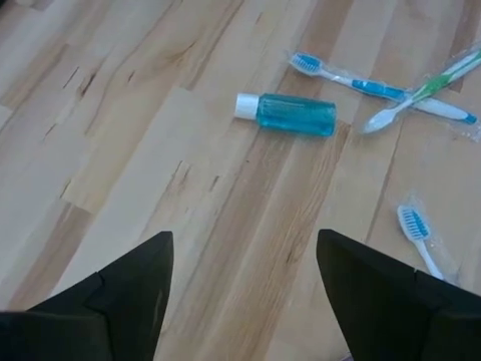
Best lateral move for the gripper to clear the small blue bottle located at <288, 113>: left.
Side of the gripper the toothbrush located at <305, 63> is on (as seen in the image): right
To get to the spot where the toothbrush located at <305, 63> is, the white cap located at <248, 99> should go, by the camera's axes, 2.2 inches right, 1.5 inches up and 0.6 inches forward.
